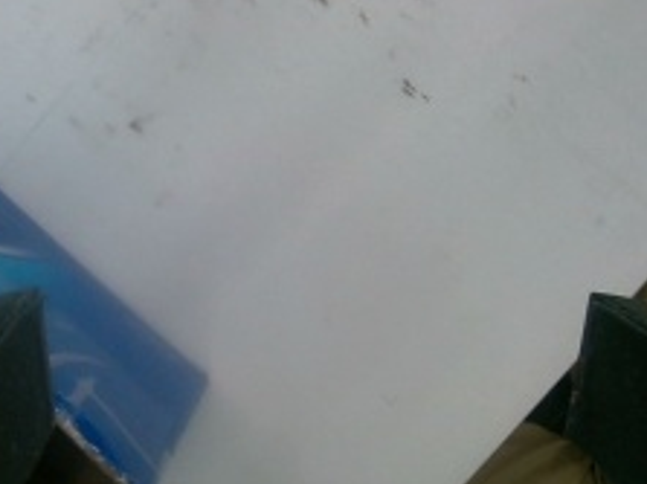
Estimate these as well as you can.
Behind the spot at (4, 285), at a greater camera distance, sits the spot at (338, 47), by 143mm.
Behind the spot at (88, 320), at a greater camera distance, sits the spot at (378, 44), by 100mm.
